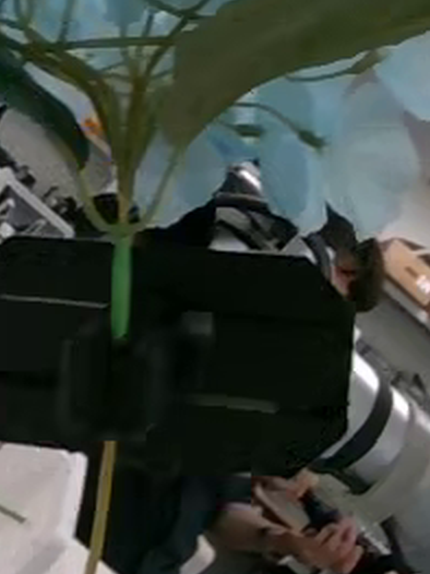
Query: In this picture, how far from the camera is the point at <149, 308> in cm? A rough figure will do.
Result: roughly 26 centimeters
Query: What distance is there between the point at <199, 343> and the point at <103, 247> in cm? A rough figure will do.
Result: roughly 4 centimeters
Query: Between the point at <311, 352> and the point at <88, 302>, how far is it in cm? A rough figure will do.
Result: roughly 7 centimeters
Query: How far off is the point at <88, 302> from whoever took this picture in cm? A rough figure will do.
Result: roughly 26 centimeters
